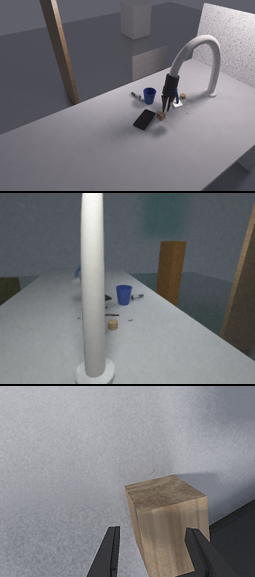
Depth to the surface at (0, 429), please. In inches, please.
4.4 inches
Estimate the camera's range to the block at (166, 523). In inches, please.
3.9 inches
What is the depth value of the phone at (239, 543)? In inches, please.
6.1 inches
The surface at (33, 568) is how far from the camera? In inches, please.
5.5 inches
am i right that the surface at (141, 495) is further from camera than the surface at (118, 562)
no
How far from the camera would you say the surface at (242, 413) is? In inches, please.
5.3 inches
